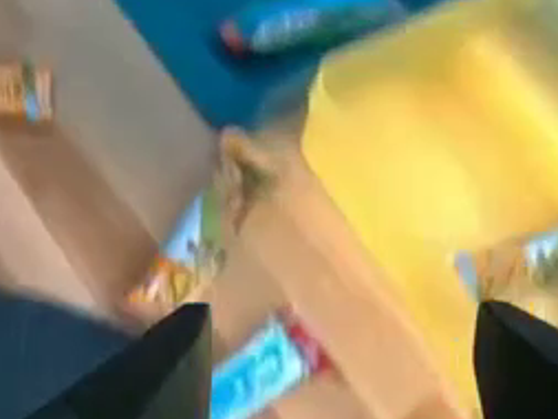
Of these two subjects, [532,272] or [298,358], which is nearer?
[298,358]

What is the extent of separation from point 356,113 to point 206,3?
0.387 feet

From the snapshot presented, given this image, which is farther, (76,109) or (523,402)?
(76,109)

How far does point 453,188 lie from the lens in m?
0.45

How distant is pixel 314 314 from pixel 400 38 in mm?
166

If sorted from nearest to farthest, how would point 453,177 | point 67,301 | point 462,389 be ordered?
point 67,301
point 462,389
point 453,177

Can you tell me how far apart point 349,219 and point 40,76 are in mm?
193

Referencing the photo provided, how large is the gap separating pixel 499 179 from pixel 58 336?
0.28 meters

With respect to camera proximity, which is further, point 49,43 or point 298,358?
point 49,43

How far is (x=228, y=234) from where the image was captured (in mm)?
380

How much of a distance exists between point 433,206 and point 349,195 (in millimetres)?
66

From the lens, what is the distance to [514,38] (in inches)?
18.96

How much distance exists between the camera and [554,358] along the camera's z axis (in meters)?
0.08

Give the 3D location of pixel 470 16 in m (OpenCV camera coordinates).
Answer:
(0.121, -0.121, 0.448)

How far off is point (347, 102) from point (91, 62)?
0.16m

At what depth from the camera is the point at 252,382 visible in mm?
345

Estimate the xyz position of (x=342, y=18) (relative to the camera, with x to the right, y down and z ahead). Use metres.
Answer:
(0.040, -0.119, 0.443)

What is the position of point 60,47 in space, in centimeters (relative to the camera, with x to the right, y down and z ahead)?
(-12.8, -9.5, 41.6)

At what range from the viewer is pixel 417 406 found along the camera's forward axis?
0.39m

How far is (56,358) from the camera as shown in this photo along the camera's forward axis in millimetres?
344

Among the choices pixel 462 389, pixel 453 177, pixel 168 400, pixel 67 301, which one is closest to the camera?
pixel 168 400

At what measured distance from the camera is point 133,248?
1.245ft

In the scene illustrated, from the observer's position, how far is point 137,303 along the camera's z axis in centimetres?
35.3
